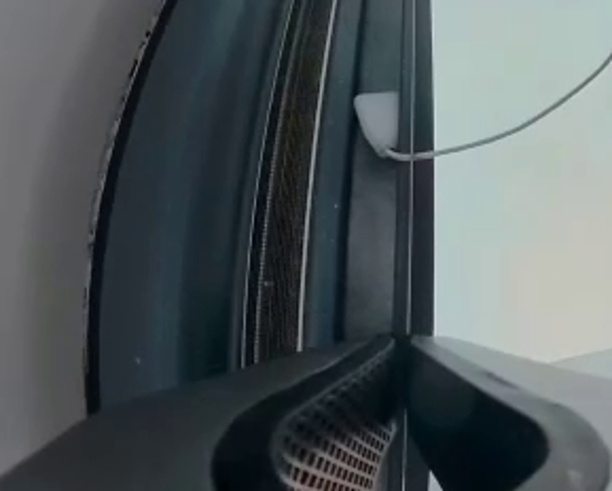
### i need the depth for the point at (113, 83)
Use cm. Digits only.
18.6

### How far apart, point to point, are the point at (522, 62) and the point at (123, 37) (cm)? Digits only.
33.0

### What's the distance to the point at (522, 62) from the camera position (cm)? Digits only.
21.9

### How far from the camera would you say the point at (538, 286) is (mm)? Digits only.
207

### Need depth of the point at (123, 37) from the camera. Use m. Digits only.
0.182

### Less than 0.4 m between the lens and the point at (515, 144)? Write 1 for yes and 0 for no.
1

